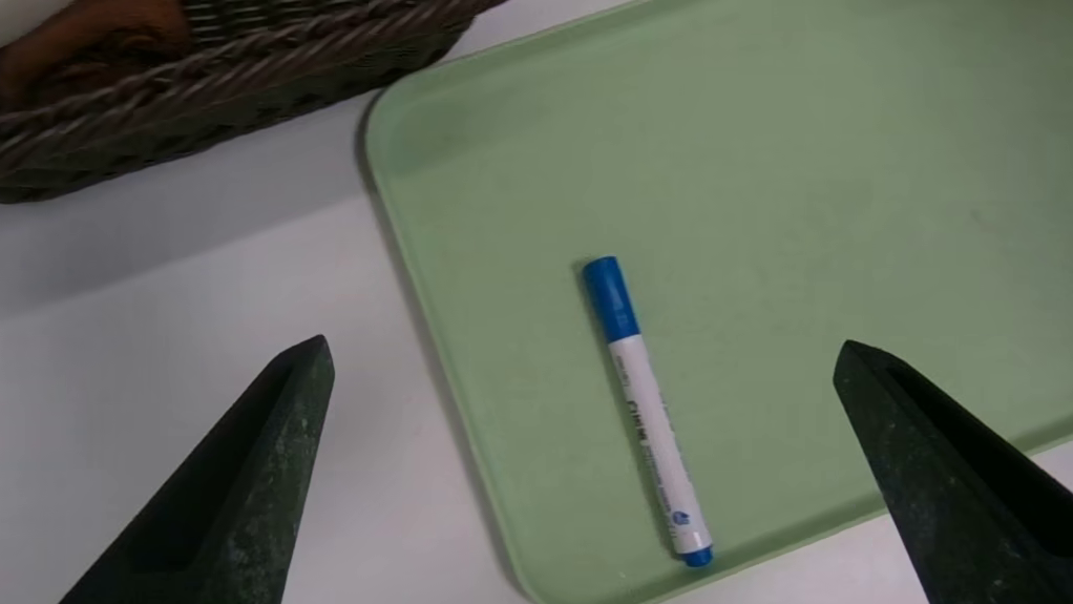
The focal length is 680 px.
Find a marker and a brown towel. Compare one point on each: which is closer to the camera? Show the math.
Marker: at (647, 411), depth ≈ 30.3 cm
Brown towel: at (90, 33), depth ≈ 26.1 cm
Compare the depths: 26.1 < 30.3
Closer to the camera: brown towel
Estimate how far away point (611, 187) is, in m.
0.328
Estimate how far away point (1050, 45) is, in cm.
34.0
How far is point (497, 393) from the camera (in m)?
0.317
